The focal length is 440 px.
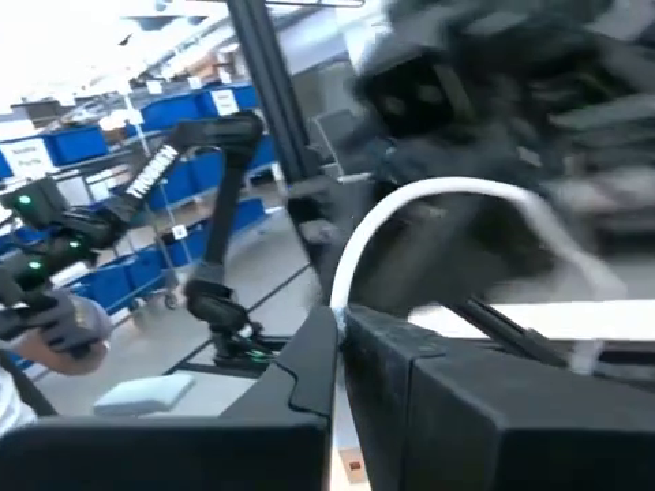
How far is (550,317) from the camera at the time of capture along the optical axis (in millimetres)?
573

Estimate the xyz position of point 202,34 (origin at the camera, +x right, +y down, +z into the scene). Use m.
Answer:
(-1.178, -1.988, 4.084)

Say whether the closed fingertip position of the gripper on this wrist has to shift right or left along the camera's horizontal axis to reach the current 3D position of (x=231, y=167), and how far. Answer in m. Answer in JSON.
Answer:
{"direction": "left", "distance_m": 0.145}

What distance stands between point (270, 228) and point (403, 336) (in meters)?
4.652

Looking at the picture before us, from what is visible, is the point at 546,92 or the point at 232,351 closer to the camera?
the point at 546,92

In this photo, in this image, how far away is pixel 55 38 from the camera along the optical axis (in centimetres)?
330.5

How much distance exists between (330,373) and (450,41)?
0.550 feet

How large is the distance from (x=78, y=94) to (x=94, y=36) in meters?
0.543

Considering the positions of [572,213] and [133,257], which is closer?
[572,213]

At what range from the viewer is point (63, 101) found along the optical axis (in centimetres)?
330.2

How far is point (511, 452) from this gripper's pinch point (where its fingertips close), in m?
0.072

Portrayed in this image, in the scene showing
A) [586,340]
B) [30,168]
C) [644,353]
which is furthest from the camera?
[30,168]

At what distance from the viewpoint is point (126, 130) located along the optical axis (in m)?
3.423

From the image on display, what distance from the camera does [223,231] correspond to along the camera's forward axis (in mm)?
685

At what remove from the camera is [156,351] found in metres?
2.902

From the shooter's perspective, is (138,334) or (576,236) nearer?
(576,236)

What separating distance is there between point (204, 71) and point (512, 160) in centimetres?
441.6

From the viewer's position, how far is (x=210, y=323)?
68.4 centimetres

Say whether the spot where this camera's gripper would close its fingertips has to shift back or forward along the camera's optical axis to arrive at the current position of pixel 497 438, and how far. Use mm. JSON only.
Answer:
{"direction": "back", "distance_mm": 69}

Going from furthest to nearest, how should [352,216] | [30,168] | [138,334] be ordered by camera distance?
[138,334] → [30,168] → [352,216]

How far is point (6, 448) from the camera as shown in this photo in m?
0.033

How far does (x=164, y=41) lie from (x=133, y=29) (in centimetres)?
28.0

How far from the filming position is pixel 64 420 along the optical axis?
3.3cm

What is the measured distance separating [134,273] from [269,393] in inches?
146.77

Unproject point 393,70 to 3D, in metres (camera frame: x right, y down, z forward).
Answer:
(0.029, -0.079, 0.204)

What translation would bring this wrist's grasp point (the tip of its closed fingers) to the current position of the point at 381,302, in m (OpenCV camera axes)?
(0.019, 0.002, 0.057)

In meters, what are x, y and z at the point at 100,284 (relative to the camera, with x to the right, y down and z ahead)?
(-1.742, 0.299, 3.251)
